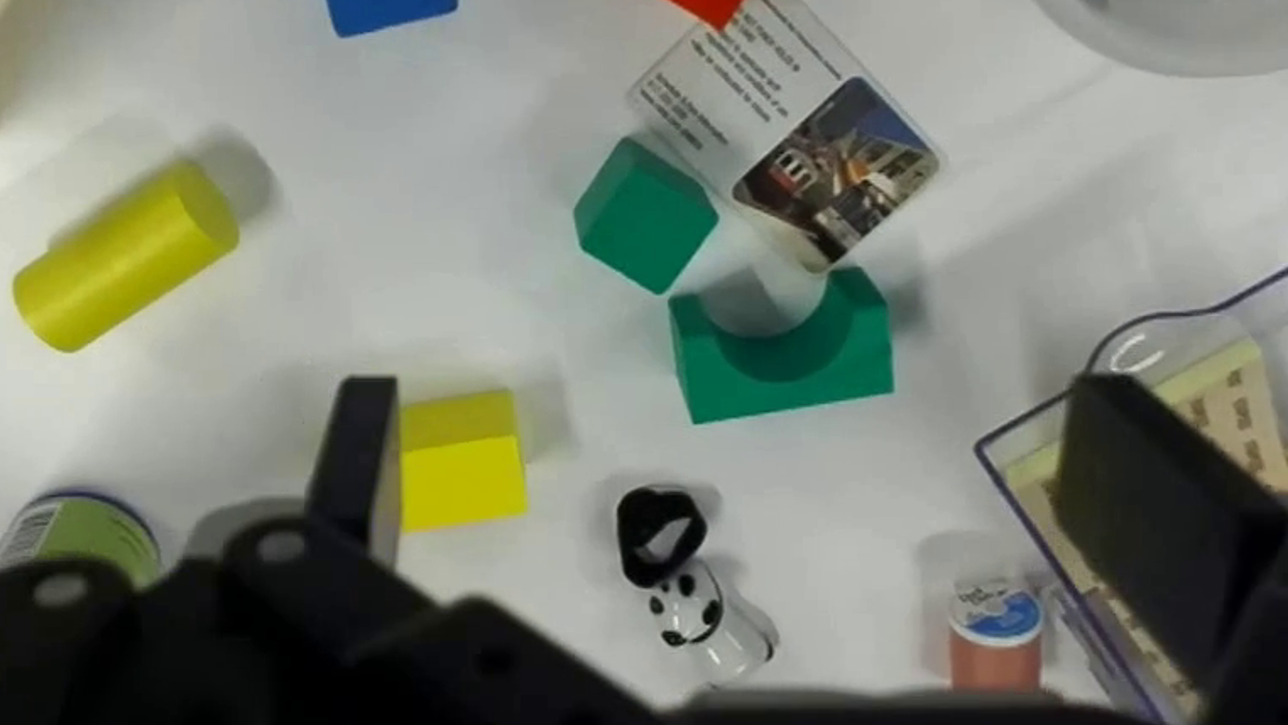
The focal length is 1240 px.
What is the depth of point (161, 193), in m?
0.344
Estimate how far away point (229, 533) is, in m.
0.414
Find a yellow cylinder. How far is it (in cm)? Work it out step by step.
Location: (159, 237)
Opposite edges: (27, 323), (222, 195)
Size in pixels = √((222 − 27)² + (323 − 195)²) = 233 px
True size ≈ 6.6 cm
Distance from the camera = focal length × true size / size in pixels = 1240 × 6.6 / 233 = 35.1 cm
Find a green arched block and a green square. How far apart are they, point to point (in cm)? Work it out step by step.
Green arched block: pixel (753, 377), depth ≈ 36.0 cm
Green square: pixel (648, 217), depth ≈ 34.0 cm
Gap in the image plane ≈ 5.7 cm
Depth gap = 36.0 − 34.0 = 2.0 cm
Straight-line distance = √(gap in the image plane² + depth gap²) = √(5.7² + 2.0²) = 6.0 cm
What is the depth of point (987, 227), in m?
0.373
